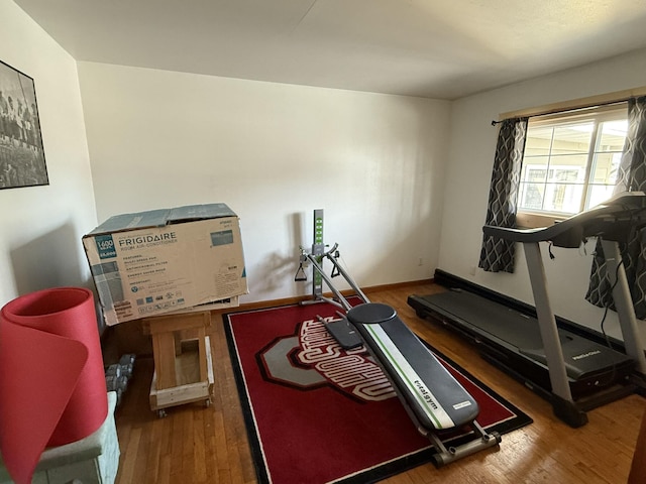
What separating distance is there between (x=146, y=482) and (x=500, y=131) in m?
3.81

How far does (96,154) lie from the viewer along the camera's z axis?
8.68 ft

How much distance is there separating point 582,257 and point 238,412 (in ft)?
9.50

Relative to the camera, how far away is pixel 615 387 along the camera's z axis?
2.07 m

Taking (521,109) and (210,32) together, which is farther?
(521,109)

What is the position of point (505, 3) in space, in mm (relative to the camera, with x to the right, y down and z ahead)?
(919, -1204, 1601)

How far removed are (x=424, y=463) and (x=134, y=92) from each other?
3318mm

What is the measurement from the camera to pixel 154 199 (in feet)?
9.41

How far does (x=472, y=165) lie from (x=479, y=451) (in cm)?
291

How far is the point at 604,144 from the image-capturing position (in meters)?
2.55

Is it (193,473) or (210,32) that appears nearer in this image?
(193,473)

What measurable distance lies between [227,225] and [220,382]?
118 cm

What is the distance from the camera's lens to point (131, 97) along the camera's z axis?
2.65 m

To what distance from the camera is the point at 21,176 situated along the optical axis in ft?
5.18

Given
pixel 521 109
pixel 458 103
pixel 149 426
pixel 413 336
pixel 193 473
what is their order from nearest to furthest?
1. pixel 193 473
2. pixel 149 426
3. pixel 413 336
4. pixel 521 109
5. pixel 458 103

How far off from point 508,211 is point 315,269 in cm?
202

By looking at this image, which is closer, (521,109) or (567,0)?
(567,0)

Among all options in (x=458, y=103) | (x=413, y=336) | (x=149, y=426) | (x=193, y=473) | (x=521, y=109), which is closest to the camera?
(x=193, y=473)

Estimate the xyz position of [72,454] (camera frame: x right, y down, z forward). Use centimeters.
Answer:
(-91, 77, 115)

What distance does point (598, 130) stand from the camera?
2564mm

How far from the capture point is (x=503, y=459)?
160cm

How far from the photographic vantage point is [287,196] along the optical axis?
3311 millimetres

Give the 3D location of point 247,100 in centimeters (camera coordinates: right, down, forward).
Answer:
(-71, -133, 298)
